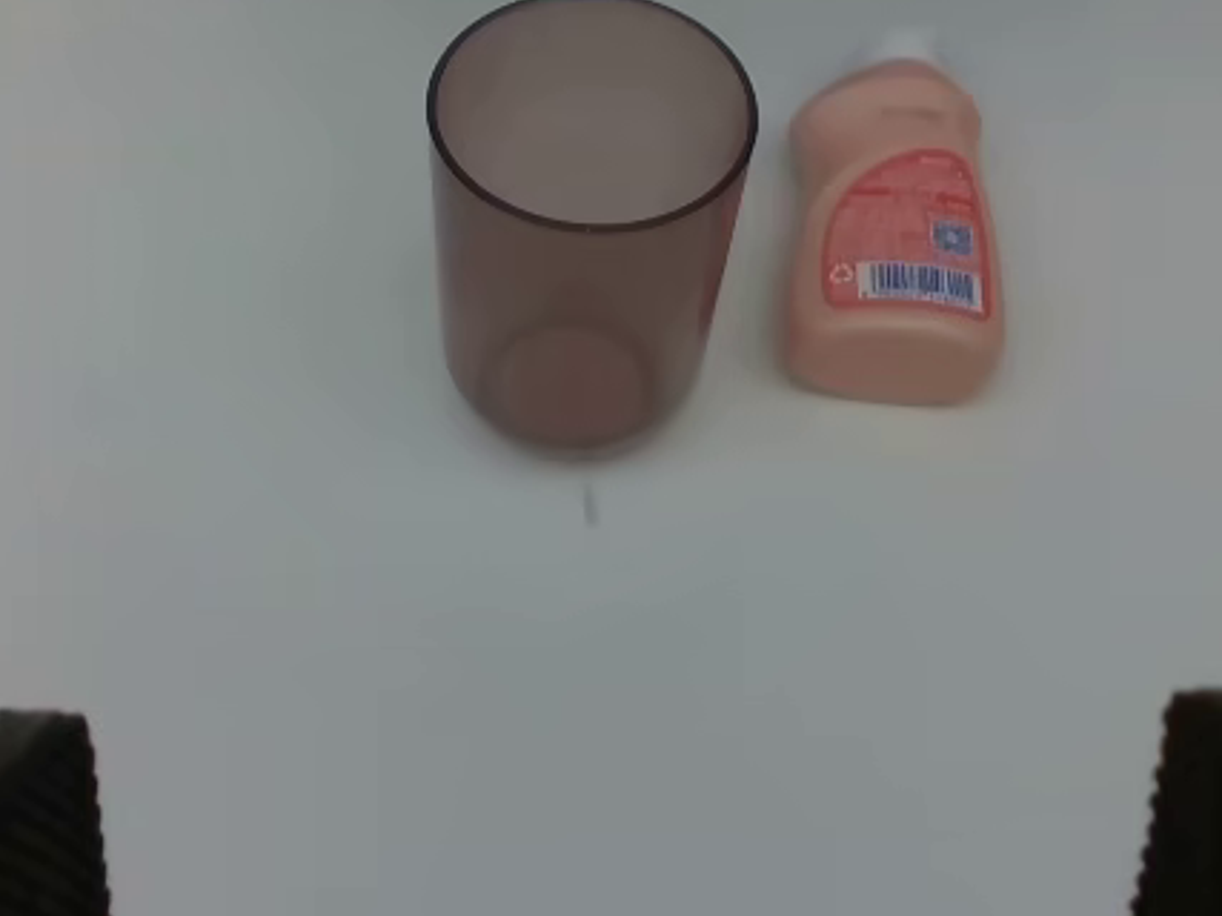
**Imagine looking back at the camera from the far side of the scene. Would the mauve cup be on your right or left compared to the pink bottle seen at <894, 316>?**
Right.

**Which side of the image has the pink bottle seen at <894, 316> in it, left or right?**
Right.

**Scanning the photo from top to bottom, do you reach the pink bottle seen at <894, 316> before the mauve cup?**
No.

